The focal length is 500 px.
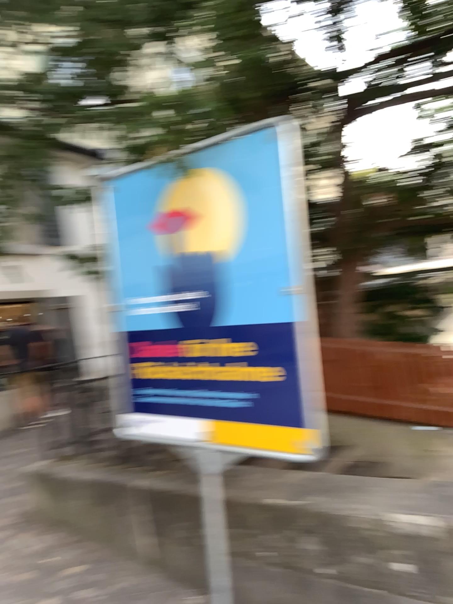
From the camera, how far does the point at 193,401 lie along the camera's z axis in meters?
2.18

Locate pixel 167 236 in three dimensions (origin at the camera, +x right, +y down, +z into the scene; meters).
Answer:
(-0.26, -0.28, 2.22)

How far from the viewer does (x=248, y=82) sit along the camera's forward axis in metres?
1.83

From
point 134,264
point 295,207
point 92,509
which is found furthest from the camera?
point 92,509

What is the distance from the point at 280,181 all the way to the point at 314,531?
5.35 feet

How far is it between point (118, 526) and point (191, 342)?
1952mm

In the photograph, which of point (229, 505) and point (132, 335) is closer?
point (132, 335)

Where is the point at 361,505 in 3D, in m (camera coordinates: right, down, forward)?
(0.59, 0.91, 2.24)

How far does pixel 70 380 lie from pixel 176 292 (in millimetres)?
2310

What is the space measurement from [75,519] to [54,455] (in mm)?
623

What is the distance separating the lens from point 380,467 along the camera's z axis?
8.52 ft

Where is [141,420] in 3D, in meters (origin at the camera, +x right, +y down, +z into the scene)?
(-0.41, 0.57, 2.38)

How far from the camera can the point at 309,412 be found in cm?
186

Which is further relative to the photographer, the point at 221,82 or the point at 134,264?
the point at 134,264

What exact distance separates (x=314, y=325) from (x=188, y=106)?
36.1 inches

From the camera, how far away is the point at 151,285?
2.30 metres

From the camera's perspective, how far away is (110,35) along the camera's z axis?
3.04 meters

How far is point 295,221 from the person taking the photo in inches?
71.6

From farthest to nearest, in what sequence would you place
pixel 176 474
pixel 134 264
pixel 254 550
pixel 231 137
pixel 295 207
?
1. pixel 176 474
2. pixel 254 550
3. pixel 134 264
4. pixel 231 137
5. pixel 295 207

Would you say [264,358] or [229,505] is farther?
[229,505]

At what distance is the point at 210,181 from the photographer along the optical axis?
6.78ft

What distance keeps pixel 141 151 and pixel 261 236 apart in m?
0.90

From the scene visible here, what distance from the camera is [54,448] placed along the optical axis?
422 centimetres
